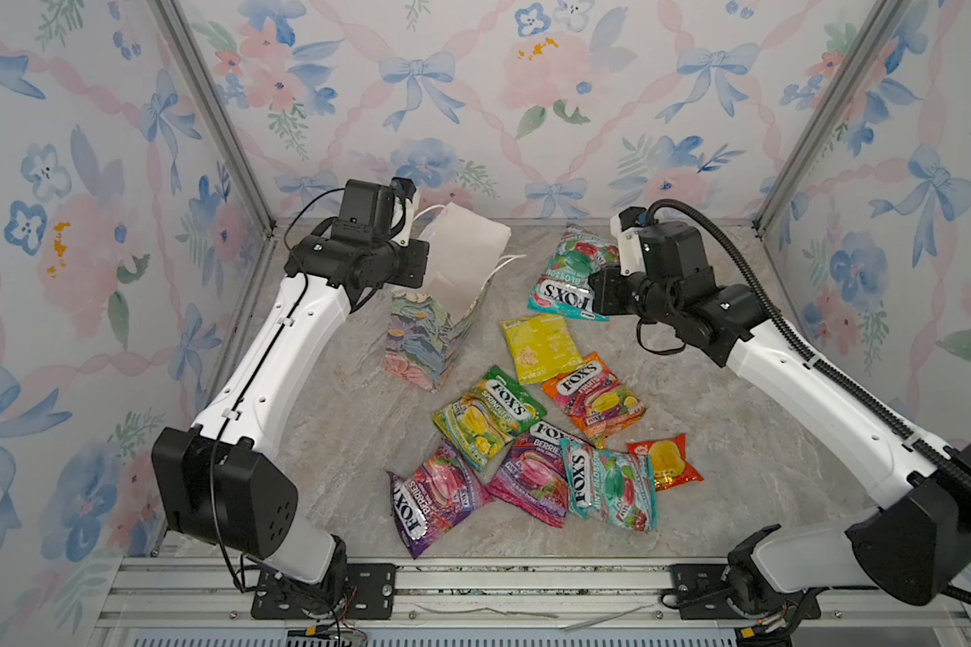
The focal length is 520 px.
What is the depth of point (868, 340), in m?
0.931
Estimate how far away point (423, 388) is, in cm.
95.7
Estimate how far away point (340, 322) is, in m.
0.548
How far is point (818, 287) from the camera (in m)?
1.080
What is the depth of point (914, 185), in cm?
83.4
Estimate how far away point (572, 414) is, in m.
0.910
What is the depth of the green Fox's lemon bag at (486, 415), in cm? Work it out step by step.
Physical size ≈ 17.3 cm
Edges: (452, 449), (520, 381)
Apparent size = √((520 − 452)² + (449 − 381)²) = 96 px
Depth = focal length × physical size / apparent size = 520 × 17.3 / 96 = 93.7 cm
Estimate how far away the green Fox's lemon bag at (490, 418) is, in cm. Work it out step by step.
Physical size ≈ 11.0 cm
Edges: (467, 395), (513, 442)
Apparent size = √((513 − 467)² + (442 − 395)²) = 66 px
Depth = focal length × physical size / apparent size = 520 × 11.0 / 66 = 86.7 cm
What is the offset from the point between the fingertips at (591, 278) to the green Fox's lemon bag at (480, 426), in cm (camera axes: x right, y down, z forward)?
-17.2, 25.1, 7.9
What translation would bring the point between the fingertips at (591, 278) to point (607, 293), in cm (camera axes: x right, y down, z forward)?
0.1, 1.9, -10.6
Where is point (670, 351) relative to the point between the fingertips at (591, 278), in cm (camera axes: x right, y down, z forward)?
7.5, 9.3, -13.3
